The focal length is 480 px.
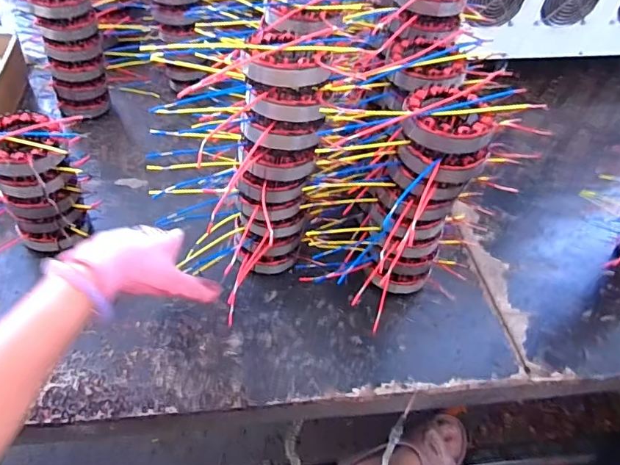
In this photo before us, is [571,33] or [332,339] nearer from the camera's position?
[332,339]

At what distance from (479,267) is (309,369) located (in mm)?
286

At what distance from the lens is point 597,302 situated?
66.3cm

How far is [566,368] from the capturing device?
0.590 metres

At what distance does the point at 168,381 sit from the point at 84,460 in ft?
1.905

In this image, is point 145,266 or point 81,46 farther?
point 81,46

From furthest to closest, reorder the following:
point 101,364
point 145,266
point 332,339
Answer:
point 332,339 → point 101,364 → point 145,266

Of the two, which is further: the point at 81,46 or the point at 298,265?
the point at 81,46

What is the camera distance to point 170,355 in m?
0.533

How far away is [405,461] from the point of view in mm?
792

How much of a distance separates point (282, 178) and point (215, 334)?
0.665 ft

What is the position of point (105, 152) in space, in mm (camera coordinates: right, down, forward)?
(-328, -127, 744)

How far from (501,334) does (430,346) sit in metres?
0.091

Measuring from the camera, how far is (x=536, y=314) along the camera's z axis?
637mm

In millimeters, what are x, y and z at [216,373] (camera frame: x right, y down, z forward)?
(-105, 156, 524)

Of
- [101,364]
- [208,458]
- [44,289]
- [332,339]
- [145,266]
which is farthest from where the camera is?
[208,458]

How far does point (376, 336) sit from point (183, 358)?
22.8 centimetres

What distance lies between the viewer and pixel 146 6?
75.8 centimetres

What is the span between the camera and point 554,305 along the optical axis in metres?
0.651

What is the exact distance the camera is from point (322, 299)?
611mm

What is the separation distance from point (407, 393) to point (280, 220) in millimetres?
240

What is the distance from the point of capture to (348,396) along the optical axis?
0.534m

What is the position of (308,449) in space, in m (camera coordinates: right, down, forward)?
(-0.008, 0.459, 1.018)
